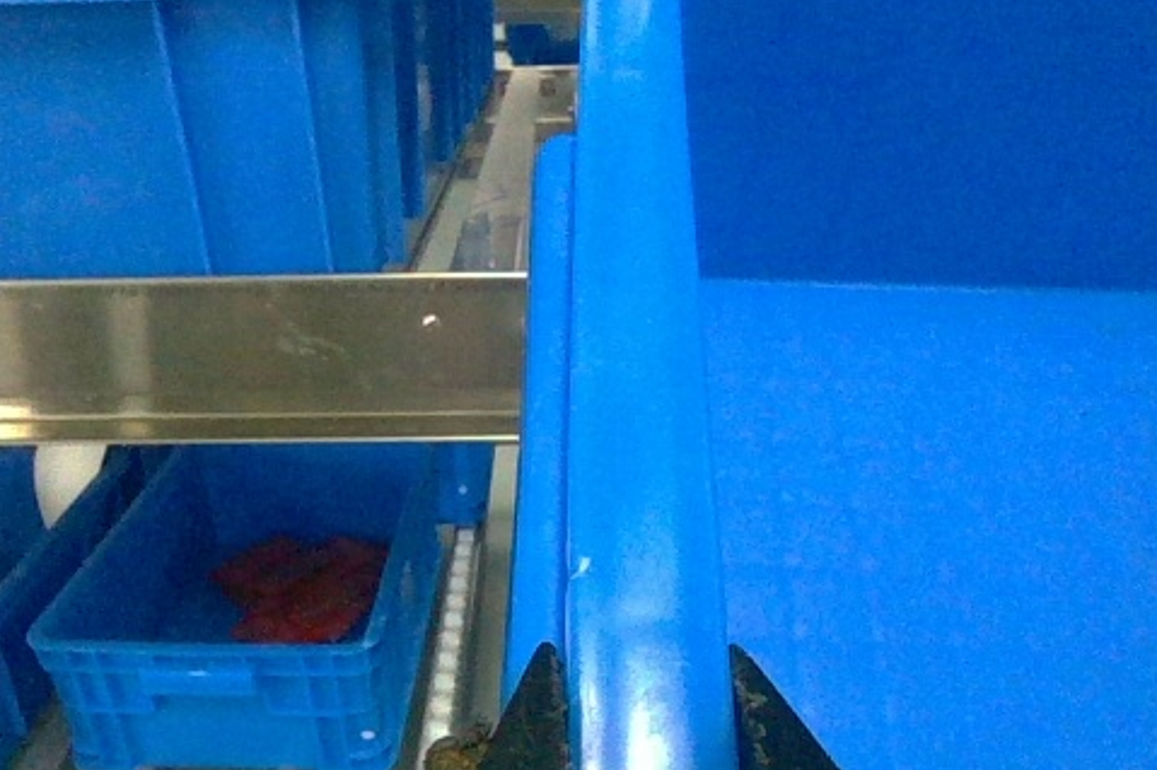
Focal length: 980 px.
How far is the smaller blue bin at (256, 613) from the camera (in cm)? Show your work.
True span ≈ 36.2 cm
Endpoints: (49, 613), (431, 613)
Span in the image = 431 − 49 = 382 px
Distance = focal length × true span ÷ span in the image = 980 × 36.2 ÷ 382 = 92.9 cm
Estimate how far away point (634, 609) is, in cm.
9.0
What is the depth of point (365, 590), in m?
1.088
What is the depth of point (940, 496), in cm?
28.4
